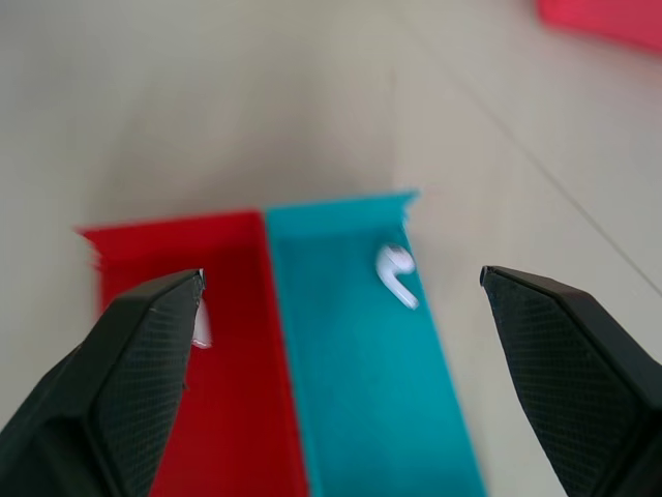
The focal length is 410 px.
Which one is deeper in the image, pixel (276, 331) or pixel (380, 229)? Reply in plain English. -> Looks like pixel (380, 229).
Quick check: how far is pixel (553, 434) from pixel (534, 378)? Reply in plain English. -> About 1.0 centimeters.
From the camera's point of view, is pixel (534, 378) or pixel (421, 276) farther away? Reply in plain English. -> Pixel (421, 276).
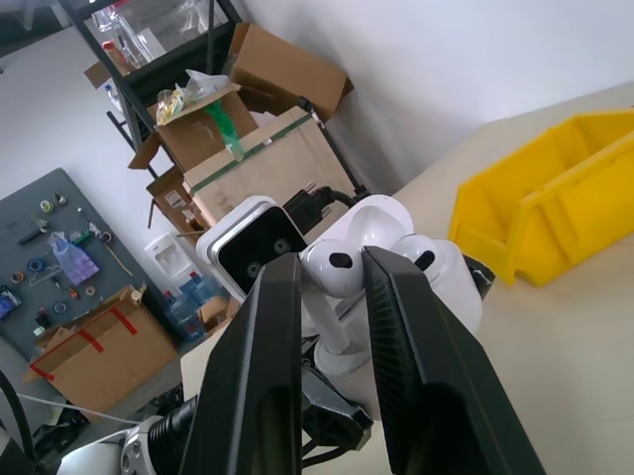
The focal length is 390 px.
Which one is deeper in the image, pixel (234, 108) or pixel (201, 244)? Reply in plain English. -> Looks like pixel (234, 108).
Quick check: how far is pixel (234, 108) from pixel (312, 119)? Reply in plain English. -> About 23.2 centimeters.
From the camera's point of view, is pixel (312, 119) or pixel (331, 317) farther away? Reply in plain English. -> Pixel (312, 119).
